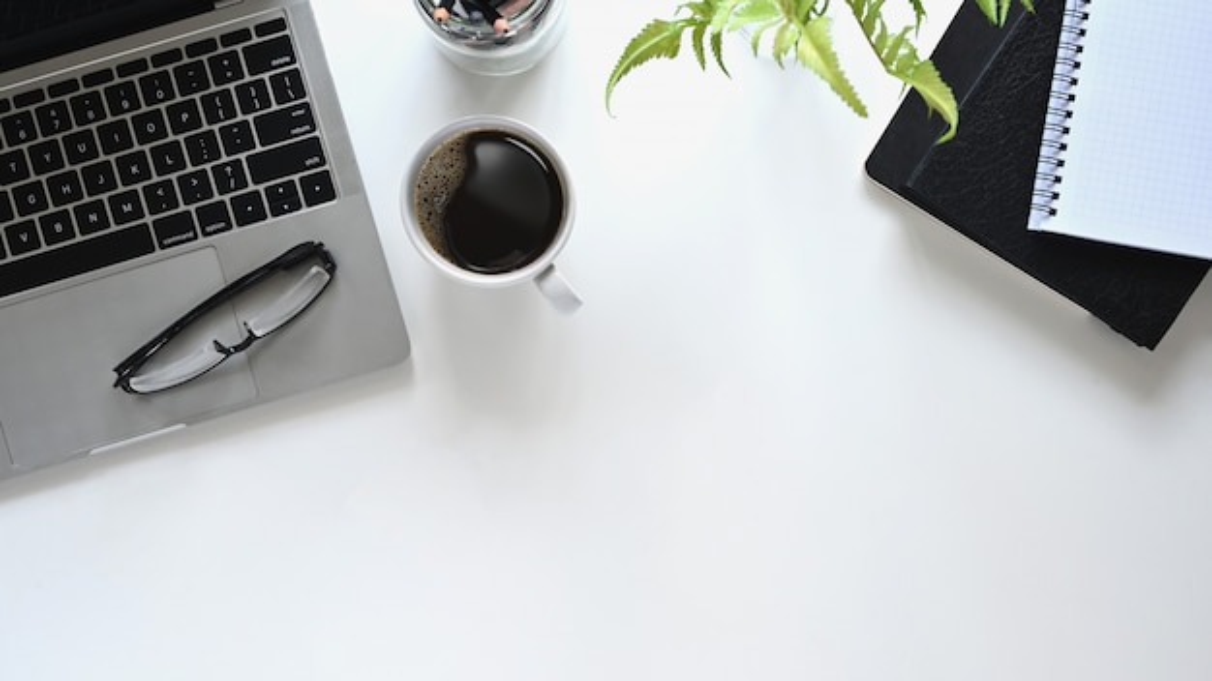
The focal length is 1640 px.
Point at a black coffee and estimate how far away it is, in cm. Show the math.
Position in the image: (488, 202)
Edges: (419, 173), (558, 229)
Size in the image = √((558 - 419)² + (229 - 173)²) = 150 px
Real size ≈ 7.9 cm
Depth = focal length × real size / size in the image = 1640 × 7.9 / 150 = 86.4 cm
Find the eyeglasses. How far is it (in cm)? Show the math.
Position in the image: (250, 325)
Edges: (121, 387), (332, 258)
Size in the image = √((332 - 121)² + (387 - 258)²) = 247 px
Real size ≈ 13.0 cm
Depth = focal length × real size / size in the image = 1640 × 13.0 / 247 = 86.3 cm
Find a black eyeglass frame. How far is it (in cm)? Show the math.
Position in the image: (219, 300)
Edges: (115, 380), (326, 248)
Size in the image = √((326 - 115)² + (380 - 248)²) = 249 px
Real size ≈ 13.1 cm
Depth = focal length × real size / size in the image = 1640 × 13.1 / 249 = 86.3 cm
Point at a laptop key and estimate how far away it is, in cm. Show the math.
Position in the image: (285, 161)
Edges: (248, 171), (322, 149)
Size in the image = √((322 - 248)² + (171 - 149)²) = 77 px
Real size ≈ 4.0 cm
Depth = focal length × real size / size in the image = 1640 × 4.0 / 77 = 85.2 cm
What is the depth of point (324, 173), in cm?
86.4
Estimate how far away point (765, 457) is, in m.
0.894
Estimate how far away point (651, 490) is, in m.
0.894
